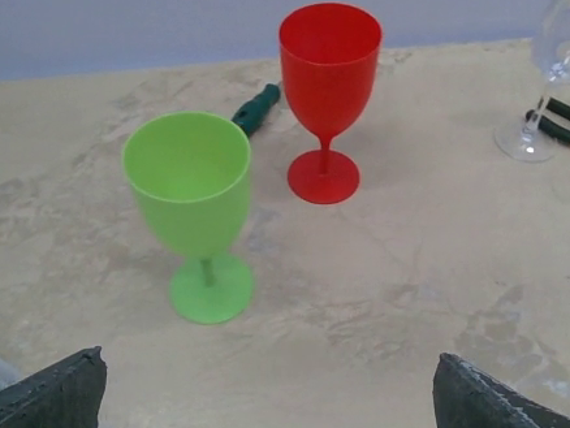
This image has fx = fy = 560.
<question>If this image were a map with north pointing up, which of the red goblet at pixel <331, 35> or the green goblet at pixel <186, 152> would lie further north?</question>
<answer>the red goblet</answer>
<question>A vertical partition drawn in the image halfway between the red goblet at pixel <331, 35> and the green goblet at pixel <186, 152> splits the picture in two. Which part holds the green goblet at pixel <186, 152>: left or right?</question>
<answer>left</answer>
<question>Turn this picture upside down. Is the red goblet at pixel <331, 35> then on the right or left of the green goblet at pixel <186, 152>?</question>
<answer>left</answer>
